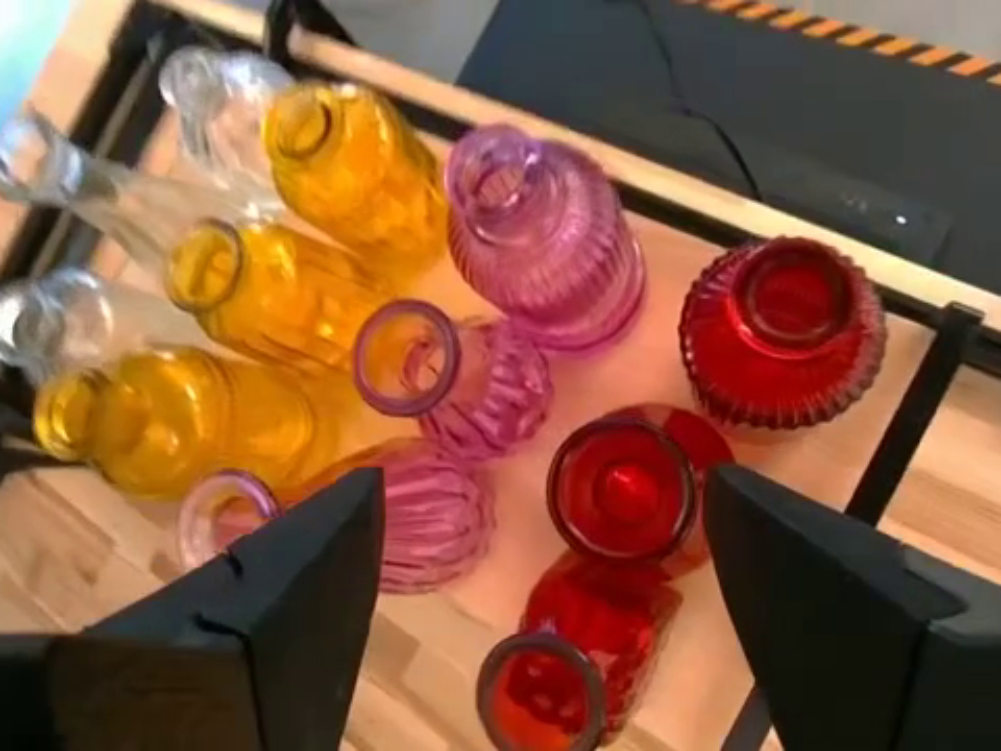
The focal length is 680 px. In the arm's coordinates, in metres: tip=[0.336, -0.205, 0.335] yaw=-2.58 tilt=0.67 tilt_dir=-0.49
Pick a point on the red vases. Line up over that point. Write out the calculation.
Red vases: pixel (783, 324)
Spot straight below the gripper: (642, 505)
Offset right in the image ≈ 0.042 m
Offset up in the image ≈ 0.044 m
Image right, in the arm's axes = (cos(yaw), sin(yaw)) = (cos(-2.58), sin(-2.58)) = (-0.846, -0.533)
Image up, in the arm's axes = (-sin(yaw), cos(yaw)) = (0.533, -0.846)
Move = offset right · image right + offset up · image up = 0.042 · (-0.846, -0.533) + 0.044 · (0.533, -0.846) = (-0.012, -0.060) m
Target = tip + move = (0.336, -0.205) + (-0.012, -0.060) = (0.324, -0.265) m
Distance to move = √((-0.012)² + (-0.060)²) = 0.061 m
Lined up before moving (within 0.02 m)? 0.061 ≥ 0.02, so no
